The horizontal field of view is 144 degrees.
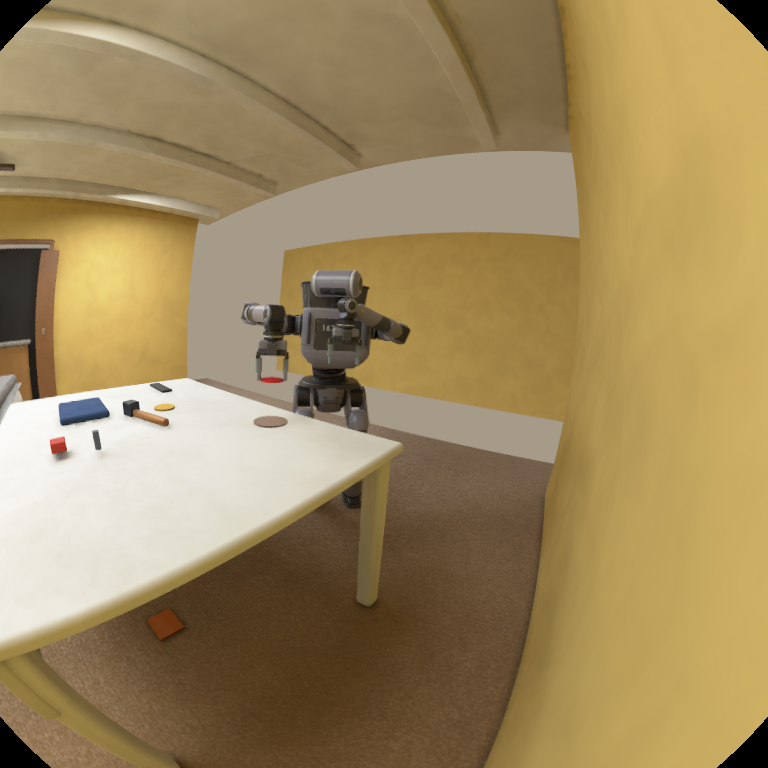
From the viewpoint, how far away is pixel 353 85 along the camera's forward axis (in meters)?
1.361

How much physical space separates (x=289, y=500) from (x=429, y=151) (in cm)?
293.8

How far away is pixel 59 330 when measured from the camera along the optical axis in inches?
90.18

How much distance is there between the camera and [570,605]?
20.94 inches

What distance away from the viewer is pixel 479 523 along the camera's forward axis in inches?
64.12

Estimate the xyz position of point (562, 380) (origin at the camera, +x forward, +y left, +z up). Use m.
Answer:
(3.970, -2.616, 0.051)

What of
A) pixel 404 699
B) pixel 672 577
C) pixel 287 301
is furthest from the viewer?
pixel 287 301

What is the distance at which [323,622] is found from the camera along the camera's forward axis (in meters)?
0.892

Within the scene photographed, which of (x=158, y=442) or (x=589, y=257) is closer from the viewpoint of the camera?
(x=158, y=442)

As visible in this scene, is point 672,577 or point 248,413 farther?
point 248,413

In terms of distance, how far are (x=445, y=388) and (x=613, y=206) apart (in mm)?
4265

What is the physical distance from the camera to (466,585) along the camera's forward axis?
113.0 centimetres

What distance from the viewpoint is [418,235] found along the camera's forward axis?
15.673ft

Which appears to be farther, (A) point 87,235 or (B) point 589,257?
(A) point 87,235

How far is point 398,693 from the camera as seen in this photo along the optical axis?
60.7 centimetres

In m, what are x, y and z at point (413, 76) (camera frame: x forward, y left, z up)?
(1.245, -0.189, 1.965)

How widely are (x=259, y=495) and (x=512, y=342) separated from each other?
4401 millimetres

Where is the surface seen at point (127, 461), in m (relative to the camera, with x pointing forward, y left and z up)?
(0.554, 0.634, -0.192)

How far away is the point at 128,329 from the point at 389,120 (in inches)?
163.99

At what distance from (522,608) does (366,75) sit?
119.49 inches

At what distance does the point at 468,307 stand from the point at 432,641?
443.3 centimetres

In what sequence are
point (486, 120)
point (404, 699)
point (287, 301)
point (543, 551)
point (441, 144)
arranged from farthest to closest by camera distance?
point (287, 301)
point (441, 144)
point (486, 120)
point (543, 551)
point (404, 699)

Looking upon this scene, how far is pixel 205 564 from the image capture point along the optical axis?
1.135 ft
